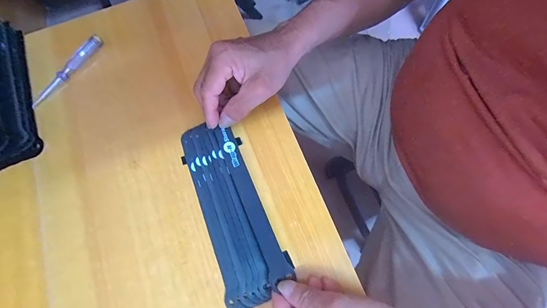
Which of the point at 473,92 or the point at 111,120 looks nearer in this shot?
the point at 473,92

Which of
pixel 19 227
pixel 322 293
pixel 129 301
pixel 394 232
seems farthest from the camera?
pixel 394 232

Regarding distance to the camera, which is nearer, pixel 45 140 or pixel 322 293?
pixel 322 293

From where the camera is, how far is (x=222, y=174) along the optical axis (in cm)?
31.1

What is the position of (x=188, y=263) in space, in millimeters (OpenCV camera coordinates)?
(-88, 113, 290)

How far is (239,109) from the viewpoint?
0.989 feet

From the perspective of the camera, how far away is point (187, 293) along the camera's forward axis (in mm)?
283

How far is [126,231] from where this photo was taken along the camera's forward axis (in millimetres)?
301

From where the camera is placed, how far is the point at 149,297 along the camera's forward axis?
0.928ft

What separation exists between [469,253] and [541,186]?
5.31 inches

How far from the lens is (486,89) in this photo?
23.8 centimetres

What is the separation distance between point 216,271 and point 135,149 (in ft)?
0.564

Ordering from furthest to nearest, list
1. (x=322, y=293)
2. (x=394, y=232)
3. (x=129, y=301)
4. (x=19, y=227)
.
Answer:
(x=394, y=232) > (x=19, y=227) > (x=129, y=301) > (x=322, y=293)

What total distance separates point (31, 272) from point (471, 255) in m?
0.483

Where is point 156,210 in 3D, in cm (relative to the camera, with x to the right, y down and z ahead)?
(-12.8, 6.1, 30.7)

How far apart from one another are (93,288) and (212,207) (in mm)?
142

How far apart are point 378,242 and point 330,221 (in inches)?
6.28

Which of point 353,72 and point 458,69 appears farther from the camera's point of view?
point 353,72

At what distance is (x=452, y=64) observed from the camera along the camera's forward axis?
0.866 feet

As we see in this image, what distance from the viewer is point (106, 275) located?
0.289 m

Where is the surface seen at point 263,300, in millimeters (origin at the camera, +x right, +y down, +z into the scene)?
(-10, 142, 272)

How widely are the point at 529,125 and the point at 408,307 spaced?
23.7 cm

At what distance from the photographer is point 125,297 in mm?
283
